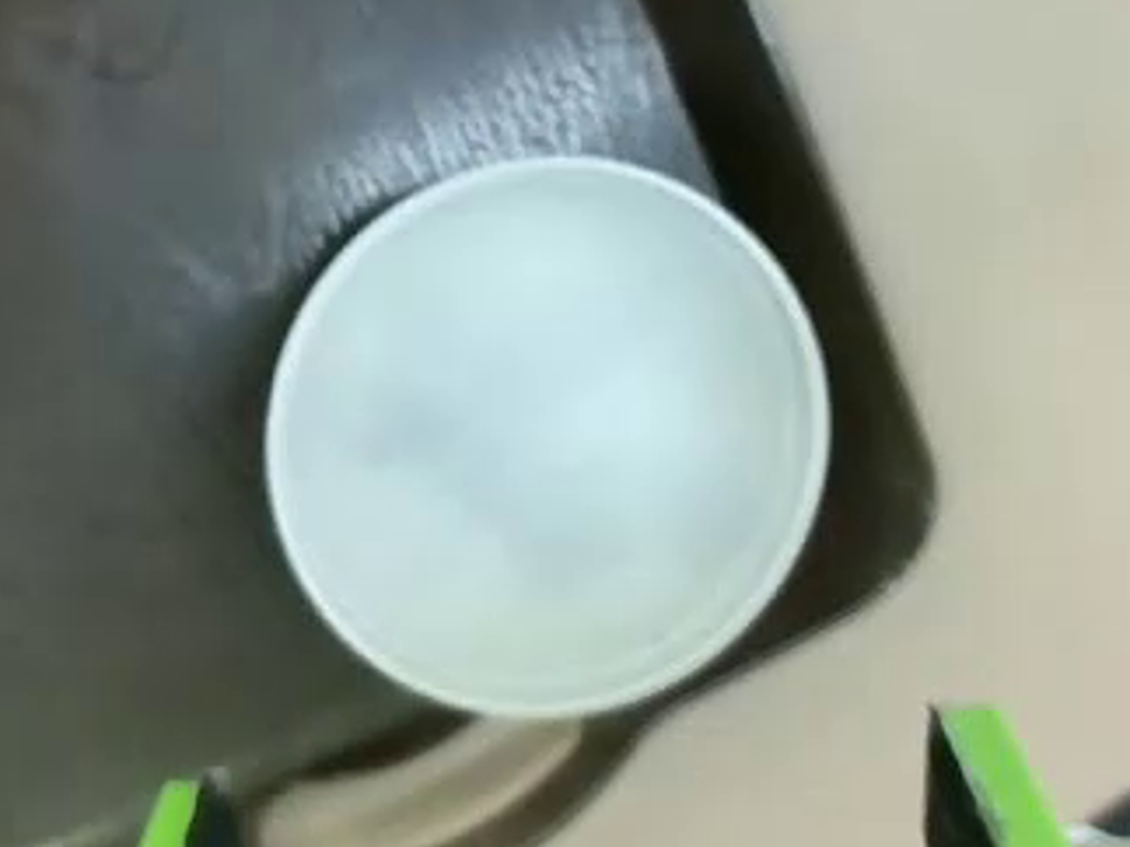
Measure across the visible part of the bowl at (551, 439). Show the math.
Physical span ≈ 12.2 cm
Edges: (545, 159), (545, 719)
Span in the image = 719 − 159 = 560 px
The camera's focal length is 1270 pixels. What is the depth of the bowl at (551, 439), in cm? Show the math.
Depth = focal length × physical span ÷ span in the image = 1270 × 12.2 ÷ 560 = 27.7 cm
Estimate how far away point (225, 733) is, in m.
0.303
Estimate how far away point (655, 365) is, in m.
0.286
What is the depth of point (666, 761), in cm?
33.0
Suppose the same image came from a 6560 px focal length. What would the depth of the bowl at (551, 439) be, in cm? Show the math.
Depth = focal length × physical span ÷ span in the image = 6560 × 12.2 ÷ 560 = 142.9 cm
